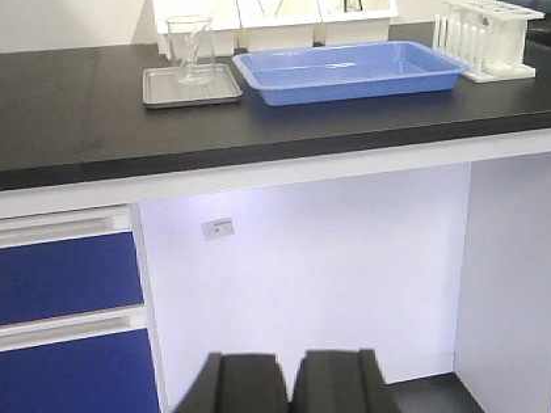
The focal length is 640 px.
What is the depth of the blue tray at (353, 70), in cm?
98.1
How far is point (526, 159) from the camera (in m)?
1.110
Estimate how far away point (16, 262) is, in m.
0.793
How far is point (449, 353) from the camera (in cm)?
150.7
